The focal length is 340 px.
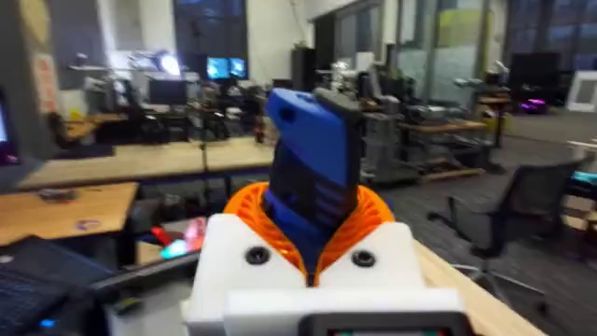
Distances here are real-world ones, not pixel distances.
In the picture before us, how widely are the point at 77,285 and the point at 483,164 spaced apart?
15.990ft

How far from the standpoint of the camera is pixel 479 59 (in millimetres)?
5132

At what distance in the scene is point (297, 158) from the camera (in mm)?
168

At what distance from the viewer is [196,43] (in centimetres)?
554.7

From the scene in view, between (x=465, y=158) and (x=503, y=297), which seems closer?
(x=503, y=297)

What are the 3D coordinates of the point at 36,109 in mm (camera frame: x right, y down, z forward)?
(-2455, -495, 3150)

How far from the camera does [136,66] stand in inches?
188.71

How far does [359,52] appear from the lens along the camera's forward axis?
578.7 cm

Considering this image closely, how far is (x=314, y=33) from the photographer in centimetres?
620.4

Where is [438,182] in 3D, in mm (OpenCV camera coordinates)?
(1682, 239, 4212)

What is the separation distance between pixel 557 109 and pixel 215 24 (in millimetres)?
5280

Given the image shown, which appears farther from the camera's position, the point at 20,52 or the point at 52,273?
the point at 20,52

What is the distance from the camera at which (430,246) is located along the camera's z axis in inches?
103.94

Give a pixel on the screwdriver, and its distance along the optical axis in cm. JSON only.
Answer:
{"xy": [312, 177], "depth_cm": 16.7}

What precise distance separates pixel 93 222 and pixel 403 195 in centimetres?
307.3

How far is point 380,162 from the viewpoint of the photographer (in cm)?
425.2

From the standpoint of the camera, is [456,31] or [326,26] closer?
[456,31]

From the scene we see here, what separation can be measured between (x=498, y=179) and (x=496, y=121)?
98.6 cm
